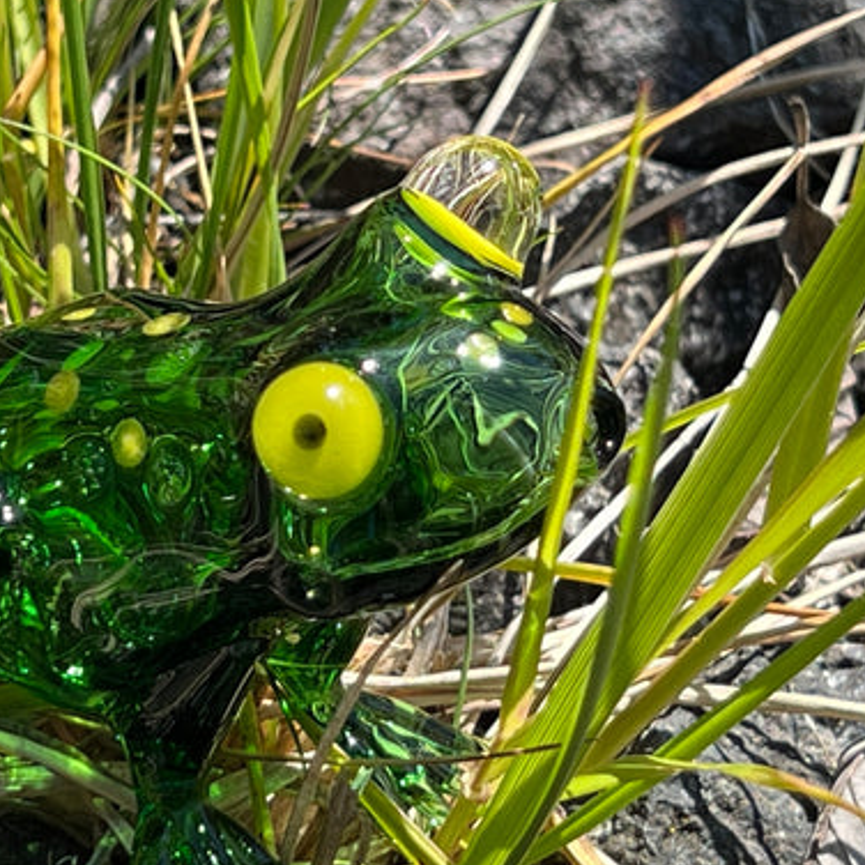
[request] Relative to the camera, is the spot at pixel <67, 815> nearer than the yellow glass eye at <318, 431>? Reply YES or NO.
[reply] NO.
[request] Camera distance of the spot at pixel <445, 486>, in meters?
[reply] About 0.292 m.
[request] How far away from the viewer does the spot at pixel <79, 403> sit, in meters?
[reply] The camera is 0.325 m from the spot at pixel <79, 403>.
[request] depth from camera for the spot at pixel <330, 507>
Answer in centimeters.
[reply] 29.4 cm or so.
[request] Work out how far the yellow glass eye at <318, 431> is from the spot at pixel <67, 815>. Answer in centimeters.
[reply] approx 9.7 cm
